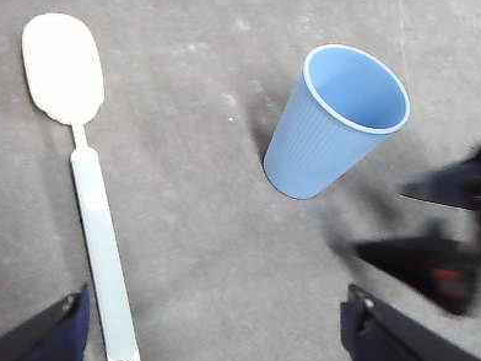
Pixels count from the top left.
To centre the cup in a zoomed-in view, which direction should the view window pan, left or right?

Right

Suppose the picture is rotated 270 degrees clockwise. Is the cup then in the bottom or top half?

Top

